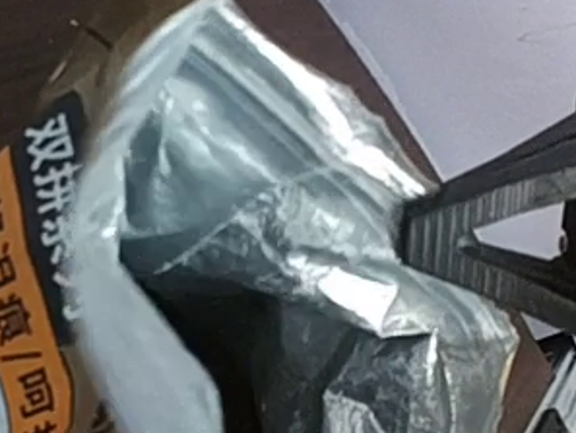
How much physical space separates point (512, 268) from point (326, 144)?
0.06m

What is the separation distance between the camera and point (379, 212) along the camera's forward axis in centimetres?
17.5

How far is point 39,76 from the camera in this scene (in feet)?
1.47

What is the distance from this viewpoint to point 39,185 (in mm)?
133

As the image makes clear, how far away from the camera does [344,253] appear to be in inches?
6.85

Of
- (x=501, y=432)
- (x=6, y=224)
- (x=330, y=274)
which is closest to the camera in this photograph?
(x=6, y=224)

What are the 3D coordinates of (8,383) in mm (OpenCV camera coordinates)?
(-60, 36, 128)

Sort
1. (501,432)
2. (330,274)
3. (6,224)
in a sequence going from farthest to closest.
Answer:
1. (501,432)
2. (330,274)
3. (6,224)

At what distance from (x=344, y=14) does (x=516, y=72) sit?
0.748 feet

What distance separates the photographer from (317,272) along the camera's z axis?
0.562 feet

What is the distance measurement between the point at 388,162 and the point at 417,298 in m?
0.04

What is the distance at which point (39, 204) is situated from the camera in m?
0.13

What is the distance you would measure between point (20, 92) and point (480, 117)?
0.51 meters

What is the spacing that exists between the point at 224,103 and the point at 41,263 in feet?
0.18

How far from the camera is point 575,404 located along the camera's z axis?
717 millimetres

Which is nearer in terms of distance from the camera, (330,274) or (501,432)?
(330,274)

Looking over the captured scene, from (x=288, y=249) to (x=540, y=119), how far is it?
607 millimetres

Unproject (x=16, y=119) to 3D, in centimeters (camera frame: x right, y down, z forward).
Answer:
(-18.7, -6.9, 42.2)

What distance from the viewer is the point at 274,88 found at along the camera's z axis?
0.15 metres

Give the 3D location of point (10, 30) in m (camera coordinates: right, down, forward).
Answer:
(-0.206, -0.143, 0.449)

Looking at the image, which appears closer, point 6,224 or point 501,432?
point 6,224

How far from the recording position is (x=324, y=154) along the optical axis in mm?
166
